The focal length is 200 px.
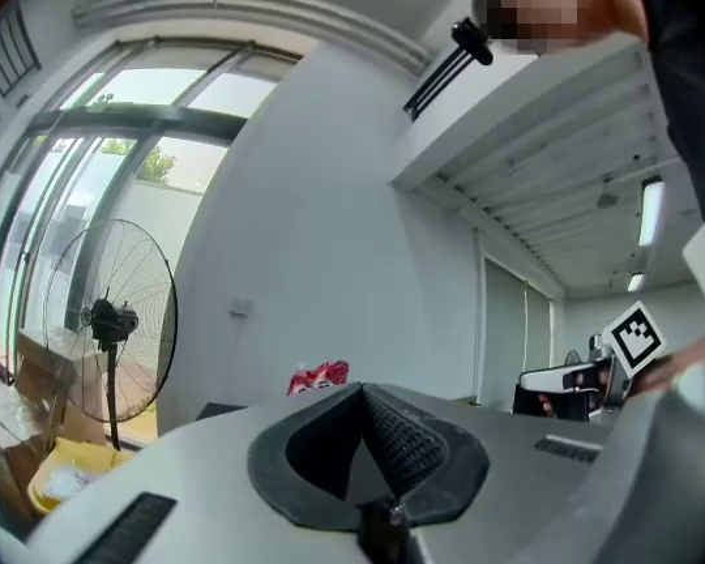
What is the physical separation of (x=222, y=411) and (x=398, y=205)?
1.63 m

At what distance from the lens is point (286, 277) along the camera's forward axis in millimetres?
1039

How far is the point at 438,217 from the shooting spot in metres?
1.67

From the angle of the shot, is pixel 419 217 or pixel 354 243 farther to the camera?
pixel 419 217

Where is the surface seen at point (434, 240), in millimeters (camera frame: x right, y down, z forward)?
(689, -353, 1579)

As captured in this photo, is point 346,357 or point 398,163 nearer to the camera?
point 346,357

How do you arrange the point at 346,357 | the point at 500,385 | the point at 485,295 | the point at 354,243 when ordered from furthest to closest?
1. the point at 500,385
2. the point at 485,295
3. the point at 354,243
4. the point at 346,357

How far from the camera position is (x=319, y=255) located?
113.7cm

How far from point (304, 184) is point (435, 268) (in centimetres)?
115.9

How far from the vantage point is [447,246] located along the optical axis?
164.9 centimetres

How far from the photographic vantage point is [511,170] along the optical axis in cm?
128.9

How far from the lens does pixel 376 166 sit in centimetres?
146.0

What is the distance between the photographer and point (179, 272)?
81.0 cm

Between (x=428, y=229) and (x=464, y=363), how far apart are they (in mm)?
1220

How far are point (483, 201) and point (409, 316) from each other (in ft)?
5.14

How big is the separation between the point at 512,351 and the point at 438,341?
1881 mm

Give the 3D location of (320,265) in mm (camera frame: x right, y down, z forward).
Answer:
(-185, -95, 1130)

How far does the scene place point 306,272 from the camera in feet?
3.57

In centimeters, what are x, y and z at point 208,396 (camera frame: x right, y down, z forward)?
(-71.9, 56.0, 76.2)

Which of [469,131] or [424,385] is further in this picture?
[424,385]

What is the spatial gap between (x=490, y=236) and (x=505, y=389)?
81.46 inches

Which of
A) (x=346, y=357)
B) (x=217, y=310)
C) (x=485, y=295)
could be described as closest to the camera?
(x=217, y=310)

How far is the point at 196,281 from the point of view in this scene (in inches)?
33.15
